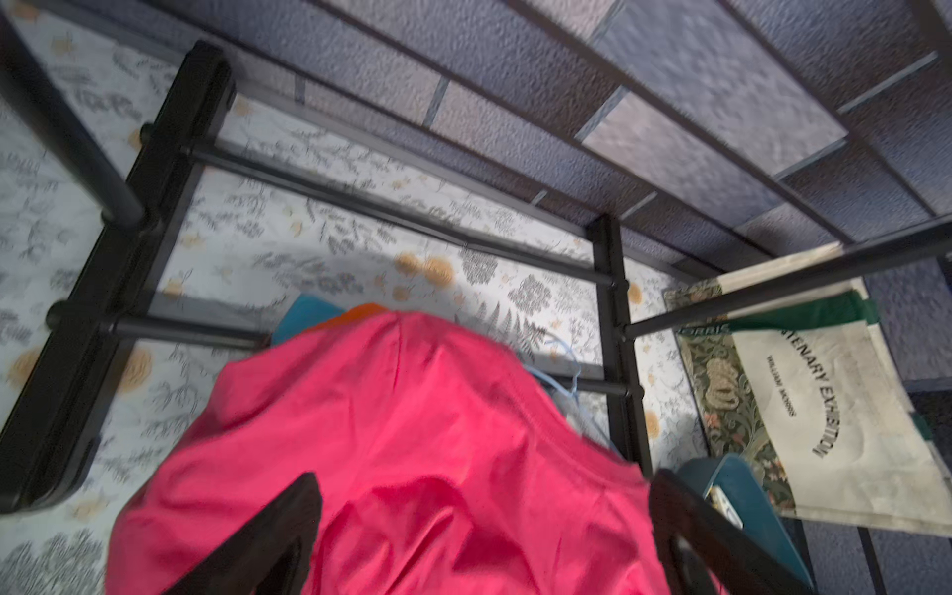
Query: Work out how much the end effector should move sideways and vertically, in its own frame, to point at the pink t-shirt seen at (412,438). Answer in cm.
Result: 5.2 centimeters to the left / 11.8 centimeters down
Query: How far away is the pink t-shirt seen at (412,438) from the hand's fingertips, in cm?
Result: 17.5 centimeters
